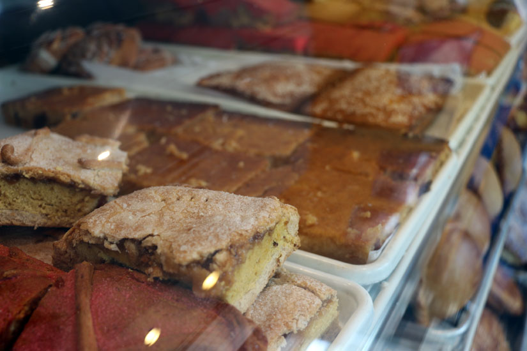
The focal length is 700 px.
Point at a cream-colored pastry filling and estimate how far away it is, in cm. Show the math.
Pixel: (259, 266)
Edges: (231, 304), (286, 223)
Apparent size = √((286 - 231)² + (304 - 223)²) = 98 px
Real size ≈ 4.5 cm
Depth = focal length × real size / apparent size = 700 × 4.5 / 98 = 32.1 cm
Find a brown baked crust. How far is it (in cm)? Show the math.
Pixel: (181, 233)
Edges: (55, 245), (296, 231)
Apparent size = √((296 - 55)² + (245 - 231)²) = 241 px
Real size ≈ 10.8 cm
Depth = focal length × real size / apparent size = 700 × 10.8 / 241 = 31.4 cm
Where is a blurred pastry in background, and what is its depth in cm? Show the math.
Pixel: (94, 50)
Edges: (30, 53), (174, 55)
Apparent size = √((174 - 30)² + (55 - 53)²) = 144 px
Real size ≈ 12.8 cm
Depth = focal length × real size / apparent size = 700 × 12.8 / 144 = 62.2 cm
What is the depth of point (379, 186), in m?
0.477
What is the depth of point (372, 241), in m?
0.405
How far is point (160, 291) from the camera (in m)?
0.293
